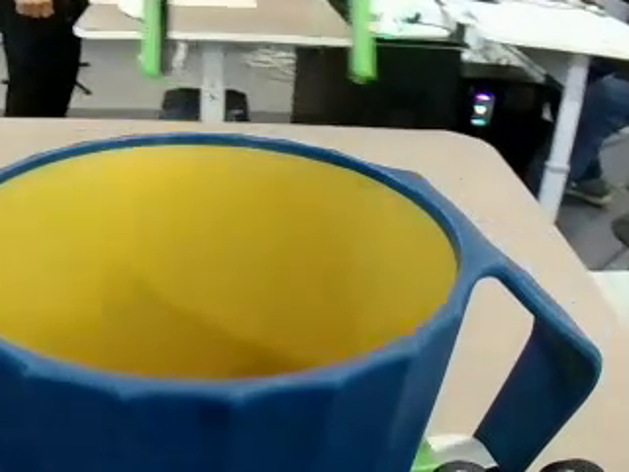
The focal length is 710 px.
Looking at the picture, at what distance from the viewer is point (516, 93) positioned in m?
2.540

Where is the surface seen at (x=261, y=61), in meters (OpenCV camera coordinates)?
(-0.248, -0.850, 3.392)

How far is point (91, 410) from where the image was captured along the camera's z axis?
0.065 meters

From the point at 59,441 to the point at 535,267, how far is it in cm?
44.3

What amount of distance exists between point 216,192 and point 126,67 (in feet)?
13.467

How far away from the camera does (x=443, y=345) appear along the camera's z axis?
0.275ft

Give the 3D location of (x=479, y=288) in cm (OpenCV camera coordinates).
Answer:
(10.5, 3.4, 44.5)

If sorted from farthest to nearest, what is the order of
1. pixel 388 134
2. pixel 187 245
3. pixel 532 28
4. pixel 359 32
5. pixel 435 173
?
1. pixel 532 28
2. pixel 388 134
3. pixel 435 173
4. pixel 359 32
5. pixel 187 245

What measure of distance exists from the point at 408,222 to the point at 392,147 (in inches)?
20.93

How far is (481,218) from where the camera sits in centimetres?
53.1

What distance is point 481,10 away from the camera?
1.788m

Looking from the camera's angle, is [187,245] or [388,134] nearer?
[187,245]

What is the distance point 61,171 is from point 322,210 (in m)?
0.046

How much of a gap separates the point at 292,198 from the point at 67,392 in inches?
2.67

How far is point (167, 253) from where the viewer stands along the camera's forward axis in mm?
129

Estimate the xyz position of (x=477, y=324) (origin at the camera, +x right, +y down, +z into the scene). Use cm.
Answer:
(9.6, 5.2, 41.0)

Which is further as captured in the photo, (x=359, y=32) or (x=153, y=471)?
(x=359, y=32)

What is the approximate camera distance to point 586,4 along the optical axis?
6.836ft

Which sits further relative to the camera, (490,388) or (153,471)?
(490,388)

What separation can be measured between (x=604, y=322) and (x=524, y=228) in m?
0.119

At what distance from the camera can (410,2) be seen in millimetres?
1614

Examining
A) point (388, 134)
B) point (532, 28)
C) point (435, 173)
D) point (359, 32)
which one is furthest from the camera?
point (532, 28)

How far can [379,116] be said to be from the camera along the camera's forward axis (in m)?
1.761
